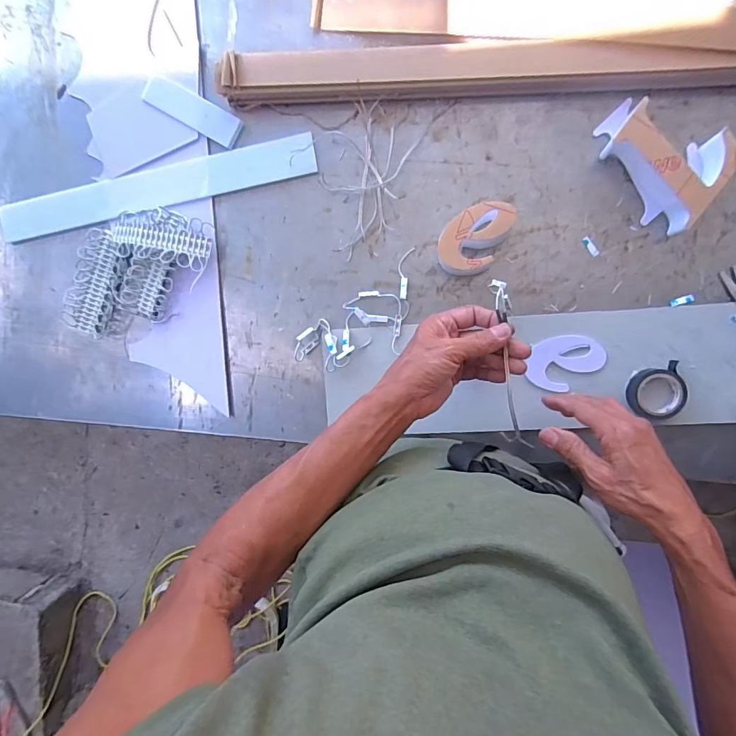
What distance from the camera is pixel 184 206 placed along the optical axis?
0.569 metres

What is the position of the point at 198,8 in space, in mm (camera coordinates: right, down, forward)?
(-214, -456, 560)

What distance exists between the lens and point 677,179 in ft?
1.465

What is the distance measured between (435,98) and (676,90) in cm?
26.8

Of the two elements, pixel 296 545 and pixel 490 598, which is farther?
pixel 296 545

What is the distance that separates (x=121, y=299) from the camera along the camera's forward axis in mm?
597

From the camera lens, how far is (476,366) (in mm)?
450

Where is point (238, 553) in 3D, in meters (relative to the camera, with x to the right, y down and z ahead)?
(-0.105, 0.152, 0.359)

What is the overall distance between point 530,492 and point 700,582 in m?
0.139

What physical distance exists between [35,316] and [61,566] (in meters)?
1.273

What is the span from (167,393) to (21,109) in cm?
43.4

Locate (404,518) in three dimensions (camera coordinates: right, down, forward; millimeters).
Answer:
(29, 119, 341)

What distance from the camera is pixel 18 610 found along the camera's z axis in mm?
1376

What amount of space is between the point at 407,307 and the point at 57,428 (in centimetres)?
145.8

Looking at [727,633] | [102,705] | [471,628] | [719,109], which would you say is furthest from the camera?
[719,109]

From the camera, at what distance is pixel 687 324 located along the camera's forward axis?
0.492 m

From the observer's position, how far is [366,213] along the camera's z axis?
21.33 inches

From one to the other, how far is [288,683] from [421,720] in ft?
0.251

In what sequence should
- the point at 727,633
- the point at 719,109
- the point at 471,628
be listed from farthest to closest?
the point at 719,109, the point at 727,633, the point at 471,628

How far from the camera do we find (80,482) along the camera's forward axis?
59.19 inches

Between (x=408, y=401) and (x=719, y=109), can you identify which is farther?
(x=719, y=109)

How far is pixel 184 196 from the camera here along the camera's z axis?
0.573 meters
